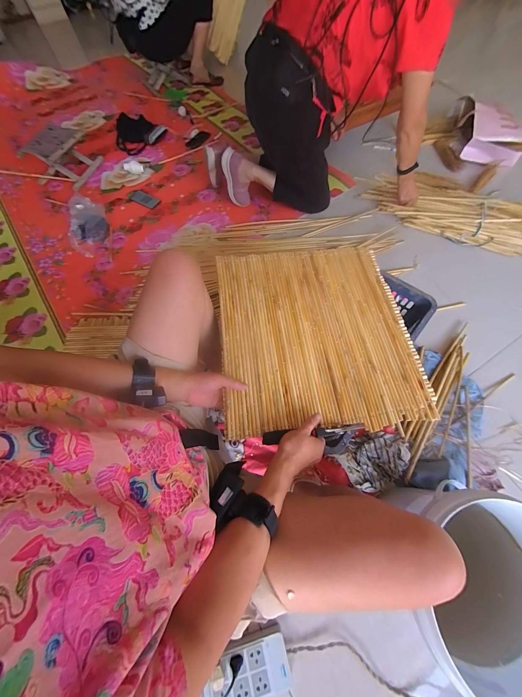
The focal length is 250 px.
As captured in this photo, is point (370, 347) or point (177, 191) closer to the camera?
point (370, 347)

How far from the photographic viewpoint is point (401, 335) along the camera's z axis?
595mm

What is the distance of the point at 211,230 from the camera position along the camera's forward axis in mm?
1185

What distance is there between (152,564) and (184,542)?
0.050 m

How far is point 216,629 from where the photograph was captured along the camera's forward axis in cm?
25.8

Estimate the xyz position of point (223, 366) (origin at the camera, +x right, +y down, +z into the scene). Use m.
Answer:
(-0.081, 0.040, 0.544)

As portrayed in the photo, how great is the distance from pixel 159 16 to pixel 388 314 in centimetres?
221.4

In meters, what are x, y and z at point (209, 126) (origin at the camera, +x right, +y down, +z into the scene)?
(-0.335, -1.445, 1.612)

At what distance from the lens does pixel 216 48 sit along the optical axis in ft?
5.961

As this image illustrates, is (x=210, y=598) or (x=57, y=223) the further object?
(x=57, y=223)

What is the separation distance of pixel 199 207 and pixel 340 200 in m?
0.719

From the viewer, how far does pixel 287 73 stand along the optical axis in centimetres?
69.1

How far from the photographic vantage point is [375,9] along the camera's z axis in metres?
0.605

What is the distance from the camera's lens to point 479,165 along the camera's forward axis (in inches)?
51.90

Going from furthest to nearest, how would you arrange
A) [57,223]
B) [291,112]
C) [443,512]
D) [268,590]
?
[57,223]
[291,112]
[443,512]
[268,590]

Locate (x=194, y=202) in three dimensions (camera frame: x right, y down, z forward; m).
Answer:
(-0.345, -0.758, 1.283)

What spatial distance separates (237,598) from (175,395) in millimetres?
302

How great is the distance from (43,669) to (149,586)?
3.35 inches

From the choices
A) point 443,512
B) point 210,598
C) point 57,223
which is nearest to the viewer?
point 210,598

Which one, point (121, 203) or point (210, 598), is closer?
point (210, 598)

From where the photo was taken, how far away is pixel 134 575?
214 mm

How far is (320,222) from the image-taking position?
1189mm

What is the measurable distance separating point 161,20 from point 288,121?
1473 millimetres
